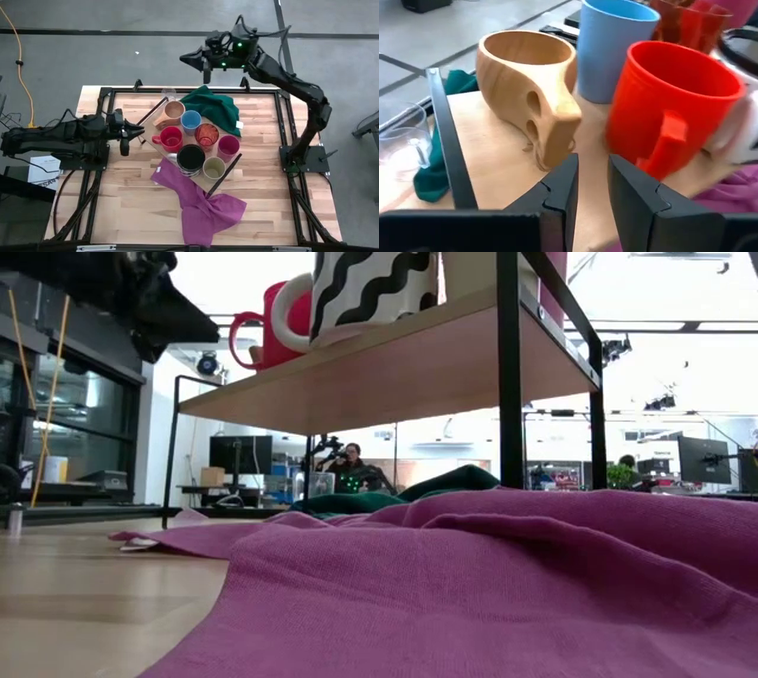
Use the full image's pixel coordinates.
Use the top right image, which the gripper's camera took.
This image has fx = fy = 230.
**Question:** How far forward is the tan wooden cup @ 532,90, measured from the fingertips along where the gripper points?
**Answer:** That'd be 68 mm.

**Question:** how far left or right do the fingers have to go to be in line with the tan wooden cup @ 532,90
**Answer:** Estimate: 41 mm left.

